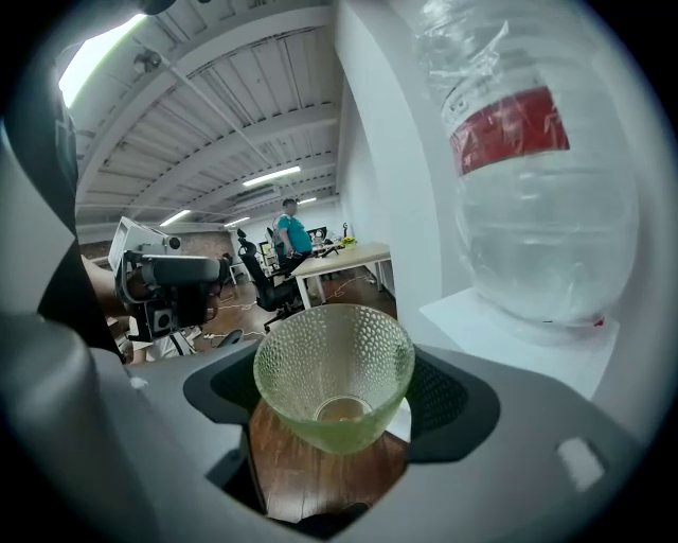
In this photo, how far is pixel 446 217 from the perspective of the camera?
0.460m

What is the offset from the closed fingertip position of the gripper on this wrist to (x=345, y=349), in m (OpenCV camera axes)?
(0.012, 0.002, -0.002)

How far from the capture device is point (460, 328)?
7.24 inches

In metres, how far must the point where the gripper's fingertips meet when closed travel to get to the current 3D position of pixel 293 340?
0.025

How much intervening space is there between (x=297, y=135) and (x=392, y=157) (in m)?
2.808

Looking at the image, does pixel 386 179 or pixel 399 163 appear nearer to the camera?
pixel 399 163

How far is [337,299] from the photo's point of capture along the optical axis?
2.426 meters

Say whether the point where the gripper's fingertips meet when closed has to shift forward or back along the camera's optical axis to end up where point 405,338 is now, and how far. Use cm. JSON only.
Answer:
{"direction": "back", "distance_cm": 2.6}

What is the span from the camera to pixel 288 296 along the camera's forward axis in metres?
1.858

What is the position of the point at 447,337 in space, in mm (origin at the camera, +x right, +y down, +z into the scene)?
(147, 92, 185)

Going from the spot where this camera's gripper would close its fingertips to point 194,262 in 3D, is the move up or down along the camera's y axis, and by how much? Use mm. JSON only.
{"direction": "up", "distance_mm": 60}

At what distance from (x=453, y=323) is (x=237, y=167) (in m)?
4.136

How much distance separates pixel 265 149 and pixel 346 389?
3.689 meters

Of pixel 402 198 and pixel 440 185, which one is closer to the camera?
pixel 440 185

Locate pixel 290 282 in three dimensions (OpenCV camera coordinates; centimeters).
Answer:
(-60.8, 15.9, 195.6)

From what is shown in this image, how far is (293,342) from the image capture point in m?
0.097

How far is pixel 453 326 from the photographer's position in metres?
0.193

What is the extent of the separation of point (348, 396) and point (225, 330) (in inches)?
106.69

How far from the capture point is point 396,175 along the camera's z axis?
66.8 cm

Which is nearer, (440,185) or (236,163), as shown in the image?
(440,185)

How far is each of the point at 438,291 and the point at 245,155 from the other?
145.87 inches

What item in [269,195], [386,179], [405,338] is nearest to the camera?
[405,338]

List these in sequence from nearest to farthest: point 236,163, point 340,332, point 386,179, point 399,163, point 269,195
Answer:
point 340,332
point 399,163
point 386,179
point 236,163
point 269,195

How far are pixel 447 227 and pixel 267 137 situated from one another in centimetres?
284.0

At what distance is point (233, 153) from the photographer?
1972 mm

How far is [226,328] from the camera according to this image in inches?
82.72

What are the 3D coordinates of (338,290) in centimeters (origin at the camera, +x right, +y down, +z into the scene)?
(-1.5, 35.5, 280.9)
